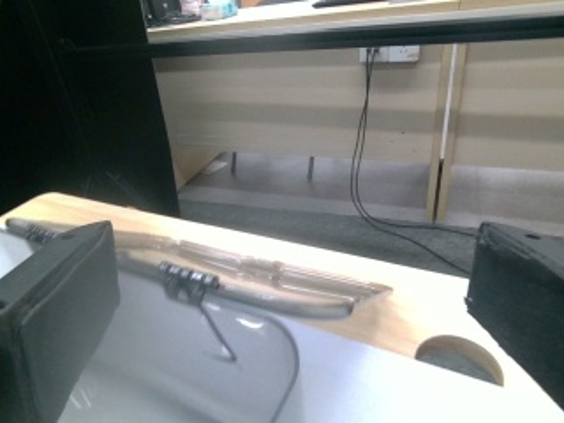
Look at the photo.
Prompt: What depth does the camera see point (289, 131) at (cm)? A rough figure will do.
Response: Approximately 145 centimetres.

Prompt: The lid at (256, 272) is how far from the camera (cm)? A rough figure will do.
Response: Roughly 34 centimetres from the viewpoint.

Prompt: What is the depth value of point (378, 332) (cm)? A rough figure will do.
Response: 27 centimetres.

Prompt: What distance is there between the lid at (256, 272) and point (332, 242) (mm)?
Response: Somewhere around 1099 millimetres.

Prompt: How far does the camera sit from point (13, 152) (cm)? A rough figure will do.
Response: Estimated at 118 centimetres.

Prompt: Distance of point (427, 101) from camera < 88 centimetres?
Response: No

